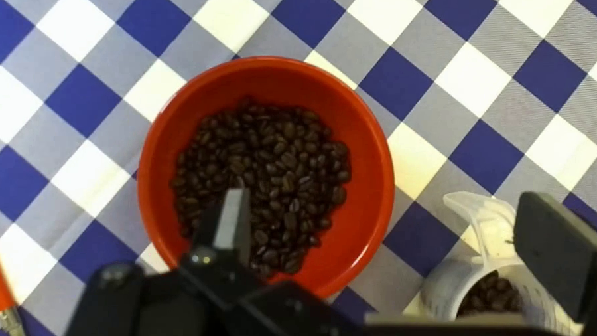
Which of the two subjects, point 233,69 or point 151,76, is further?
point 151,76

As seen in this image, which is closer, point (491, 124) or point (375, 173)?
point (375, 173)

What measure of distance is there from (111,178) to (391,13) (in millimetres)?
252

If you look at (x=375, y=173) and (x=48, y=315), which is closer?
(x=375, y=173)

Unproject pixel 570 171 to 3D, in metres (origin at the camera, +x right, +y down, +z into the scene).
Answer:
(0.211, 0.003, 0.383)

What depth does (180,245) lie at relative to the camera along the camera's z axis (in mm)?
328

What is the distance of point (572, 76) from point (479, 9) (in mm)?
90

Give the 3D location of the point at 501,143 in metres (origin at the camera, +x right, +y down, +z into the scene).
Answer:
(0.157, -0.020, 0.382)

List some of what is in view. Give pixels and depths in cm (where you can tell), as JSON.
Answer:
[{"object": "cup", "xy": [532, 294]}, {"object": "bowl", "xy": [370, 178], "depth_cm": 33.4}, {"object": "checked table", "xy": [474, 79], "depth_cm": 38.2}]

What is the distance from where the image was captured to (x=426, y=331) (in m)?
0.10

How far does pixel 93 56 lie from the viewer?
1.213ft

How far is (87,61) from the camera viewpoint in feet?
1.21

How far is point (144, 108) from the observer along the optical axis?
371mm

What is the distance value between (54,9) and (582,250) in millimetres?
384

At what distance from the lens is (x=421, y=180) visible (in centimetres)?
37.8

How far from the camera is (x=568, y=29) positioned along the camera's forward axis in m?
0.39

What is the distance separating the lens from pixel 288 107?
1.178ft

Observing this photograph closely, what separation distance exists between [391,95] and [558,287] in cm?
25.9
